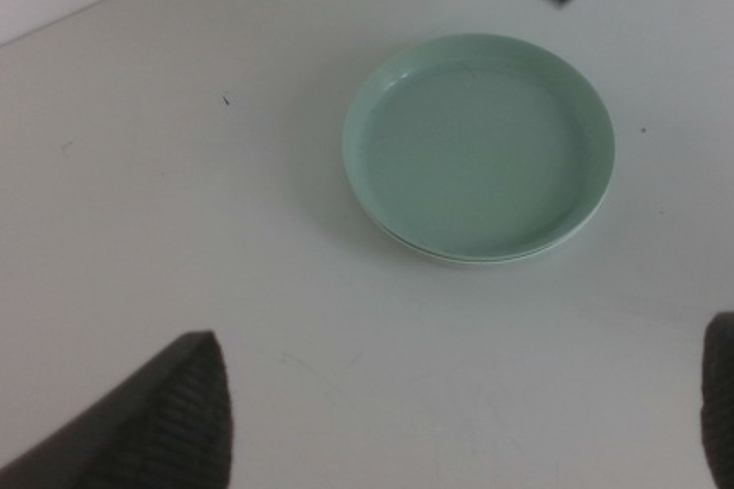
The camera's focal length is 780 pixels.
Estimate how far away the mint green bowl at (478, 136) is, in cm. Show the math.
Actual size ≈ 18.6 cm
Opposite edges: (343, 148), (614, 148)
Size in the image = 614 - 343 = 271 px
Depth = focal length × actual size / size in the image = 780 × 18.6 / 271 = 53.5 cm
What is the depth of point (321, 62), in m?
0.606
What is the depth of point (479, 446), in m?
0.450
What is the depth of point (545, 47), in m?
0.611
